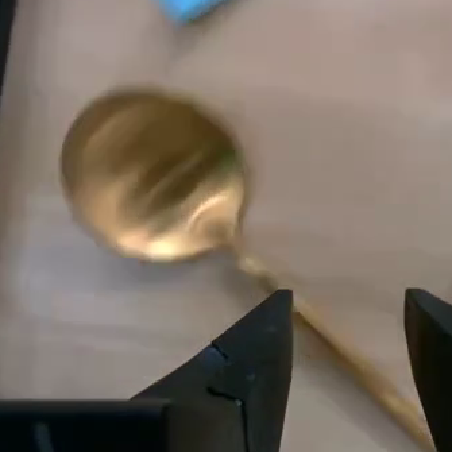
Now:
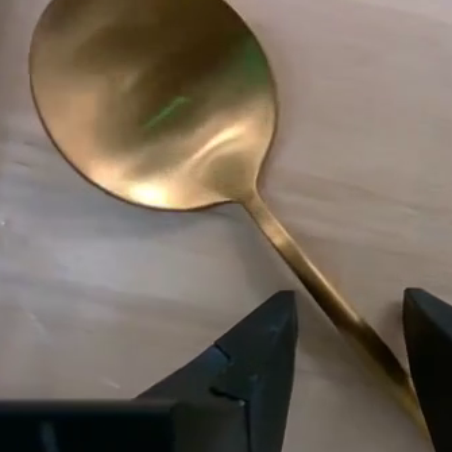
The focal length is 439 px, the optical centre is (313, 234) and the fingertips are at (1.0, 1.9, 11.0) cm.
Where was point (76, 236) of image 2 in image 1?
[89, 289]
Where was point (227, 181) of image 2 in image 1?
[215, 232]
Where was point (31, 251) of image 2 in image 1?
[55, 302]
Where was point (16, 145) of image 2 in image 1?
[36, 221]
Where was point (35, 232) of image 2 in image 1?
[57, 288]
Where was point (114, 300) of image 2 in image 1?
[125, 336]
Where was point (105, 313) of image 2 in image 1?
[118, 345]
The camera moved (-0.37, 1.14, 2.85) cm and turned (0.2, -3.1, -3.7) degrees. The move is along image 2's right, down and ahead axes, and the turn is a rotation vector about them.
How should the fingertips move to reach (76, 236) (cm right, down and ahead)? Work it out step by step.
In image 1: (89, 289)
Lens distortion: small
With the camera's turn undone = (89, 289) rotated by (-0.2, 3.1, 3.7) degrees = (115, 276)
Parallax in y = 276 - 236 = 40 px
Pixels from centre = 276 - 234 = 42 px
Depth = (focal length * move down - pixels from centre * move ahead) / parallax = (439 * 1.14 - 42 * 2.85) / 40 = (500.46 - 119.7) / 40 = 380.76 / 40 = 9.5 cm
Right of the camera = (x - centre x) * depth / focal length = (76 - 313) * 9.5 / 439 = -5.1 cm
Down from the camera = (y - centre y) * depth / focal length = (236 - 234) * 9.5 / 439 = 0.0 cm
Offset = (right, down, depth) - fingertips = (-5.1, 0.0, 9.5) - (1.0, 1.9, 11.0) = (-6.1, -1.9, -1.5) cm
If I closed now, would that point be between the fingertips? no
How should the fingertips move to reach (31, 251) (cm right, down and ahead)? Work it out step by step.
In image 1: (55, 302)
Lens distortion: small
With the camera's turn undone = (55, 302) rotated by (-0.2, 3.1, 3.7) degrees = (82, 286)
Parallax in x = 82 - 31 = 51 px
Pixels from centre = 82 - 313 = -231 px
Depth = (focal length * move right - pixels from centre * move ahead) / parallax = (439 * (-0.37) - (-231) * 2.85) / 51 = (-162.43 - (-658.35)) / 51 = 495.92 / 51 = 9.7 cm
Right of the camera = (x - centre x) * depth / focal length = (31 - 313) * 9.7 / 439 = -6.2 cm
Down from the camera = (y - centre y) * depth / focal length = (251 - 234) * 9.7 / 439 = 0.4 cm
Offset = (right, down, depth) - fingertips = (-6.2, 0.4, 9.7) - (1.0, 1.9, 11.0) = (-7.2, -1.5, -1.3) cm
If I closed now, would that point be between the fingertips? no
